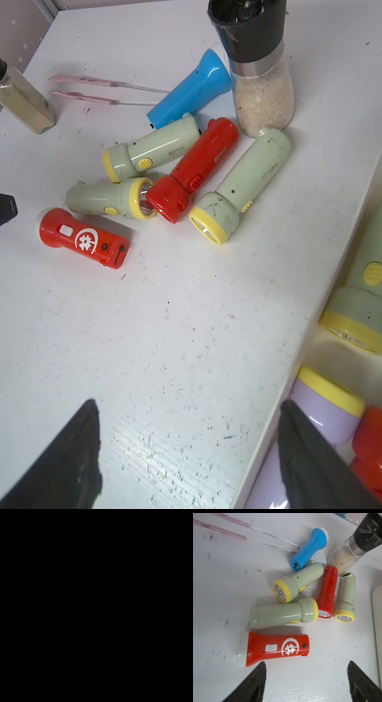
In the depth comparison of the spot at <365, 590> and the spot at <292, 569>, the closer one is the spot at <292, 569>.
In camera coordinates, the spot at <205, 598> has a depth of 20.3 centimetres.
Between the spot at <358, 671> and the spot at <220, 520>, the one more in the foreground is the spot at <358, 671>.
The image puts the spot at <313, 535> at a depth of 24.1 centimetres.
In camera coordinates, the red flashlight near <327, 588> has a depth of 22.5 centimetres.
